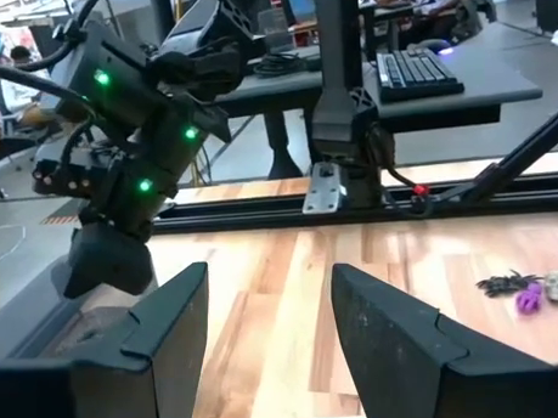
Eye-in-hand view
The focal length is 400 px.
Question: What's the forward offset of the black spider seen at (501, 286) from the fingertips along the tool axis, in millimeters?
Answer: 242 millimeters

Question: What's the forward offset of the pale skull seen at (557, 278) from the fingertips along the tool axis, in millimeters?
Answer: 222 millimeters

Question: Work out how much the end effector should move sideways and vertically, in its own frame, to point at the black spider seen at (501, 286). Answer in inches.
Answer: right: 9.9 inches; down: 5.7 inches

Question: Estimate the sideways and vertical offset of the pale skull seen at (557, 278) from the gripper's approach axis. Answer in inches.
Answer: right: 11.3 inches; down: 5.0 inches

